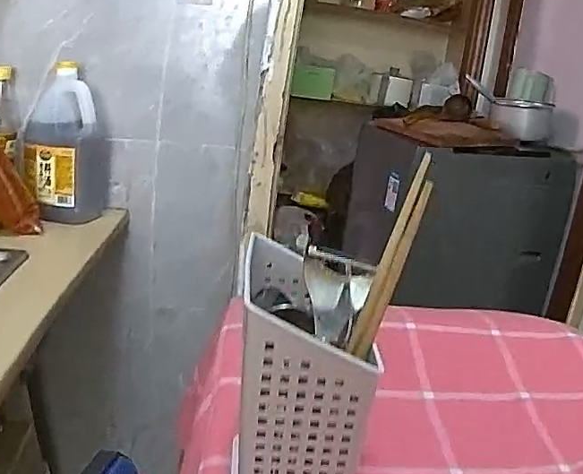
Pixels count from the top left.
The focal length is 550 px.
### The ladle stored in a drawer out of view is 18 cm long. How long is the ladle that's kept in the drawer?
18 cm

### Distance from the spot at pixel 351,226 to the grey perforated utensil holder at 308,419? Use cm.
149.9

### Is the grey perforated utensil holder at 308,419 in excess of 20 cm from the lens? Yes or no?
Yes.

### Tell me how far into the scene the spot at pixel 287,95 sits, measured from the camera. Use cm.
92.9

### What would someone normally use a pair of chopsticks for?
Chopsticks are normally used for picking up and eating food.

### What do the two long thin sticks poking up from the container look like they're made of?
They look like they are made of wood or bamboo.

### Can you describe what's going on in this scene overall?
This looks like a home kitchen or dining area, with a perforated utensil holder in front of a table covered in a pink checked cloth. A counter on the left holds a large jug of dark liquid with a yellow cap. In the background there is a dark grey cabinet-like appliance with things on top, beside cluttered shelves.

